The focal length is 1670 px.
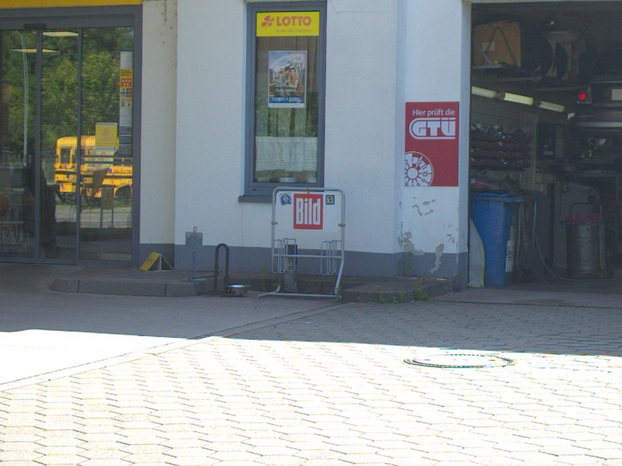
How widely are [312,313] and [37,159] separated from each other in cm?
1000

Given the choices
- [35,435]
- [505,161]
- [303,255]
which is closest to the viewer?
[35,435]

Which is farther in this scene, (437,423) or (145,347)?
(145,347)

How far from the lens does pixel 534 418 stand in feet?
28.6

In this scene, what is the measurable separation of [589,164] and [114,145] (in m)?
6.74

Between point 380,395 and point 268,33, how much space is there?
9.53 m

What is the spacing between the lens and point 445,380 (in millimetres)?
10017

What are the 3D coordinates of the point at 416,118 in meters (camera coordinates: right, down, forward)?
(1.13, -1.22, 17.88)

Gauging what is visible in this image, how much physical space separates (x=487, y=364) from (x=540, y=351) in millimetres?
965

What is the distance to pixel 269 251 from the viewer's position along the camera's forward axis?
18.4 metres

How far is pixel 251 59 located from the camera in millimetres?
18390

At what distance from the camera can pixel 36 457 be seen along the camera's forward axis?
751cm

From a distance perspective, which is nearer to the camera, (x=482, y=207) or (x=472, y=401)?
(x=472, y=401)

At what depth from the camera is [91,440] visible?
794 centimetres

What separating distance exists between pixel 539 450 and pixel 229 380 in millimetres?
2475

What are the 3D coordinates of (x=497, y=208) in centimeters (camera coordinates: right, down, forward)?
(207, -27, 1849)

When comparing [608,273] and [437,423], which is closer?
[437,423]

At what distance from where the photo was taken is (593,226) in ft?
66.1

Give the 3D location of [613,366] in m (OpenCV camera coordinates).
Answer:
(1.92, 0.84, 10.59)

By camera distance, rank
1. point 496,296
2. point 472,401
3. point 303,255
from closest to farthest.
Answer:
point 472,401
point 496,296
point 303,255

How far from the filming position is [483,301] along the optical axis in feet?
49.3

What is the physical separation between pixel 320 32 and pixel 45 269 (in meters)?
4.00

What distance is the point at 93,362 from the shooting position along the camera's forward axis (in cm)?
1094
